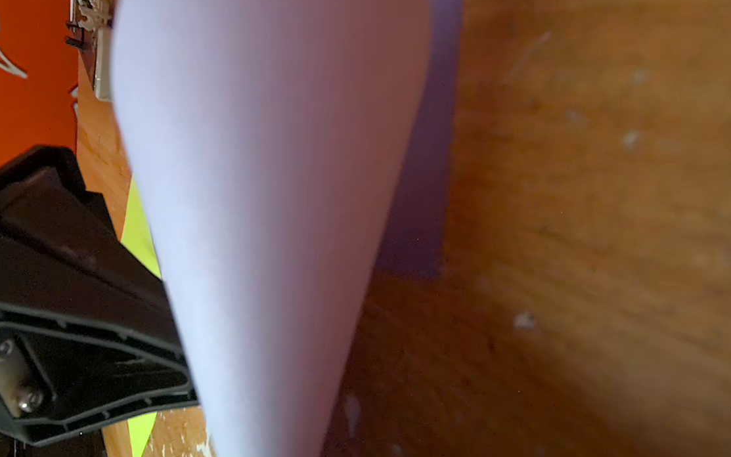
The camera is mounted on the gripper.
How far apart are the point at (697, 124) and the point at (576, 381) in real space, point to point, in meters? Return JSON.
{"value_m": 0.034}
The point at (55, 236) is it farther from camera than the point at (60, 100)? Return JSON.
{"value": false}
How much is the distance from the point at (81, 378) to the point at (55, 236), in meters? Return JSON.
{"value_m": 0.043}
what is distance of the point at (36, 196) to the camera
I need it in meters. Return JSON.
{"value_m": 0.115}
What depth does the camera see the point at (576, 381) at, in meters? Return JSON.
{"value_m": 0.071}
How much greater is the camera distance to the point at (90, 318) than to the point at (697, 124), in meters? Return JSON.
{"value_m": 0.035}
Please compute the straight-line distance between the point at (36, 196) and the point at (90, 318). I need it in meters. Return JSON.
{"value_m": 0.046}
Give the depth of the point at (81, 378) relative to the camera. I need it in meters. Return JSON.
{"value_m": 0.119}
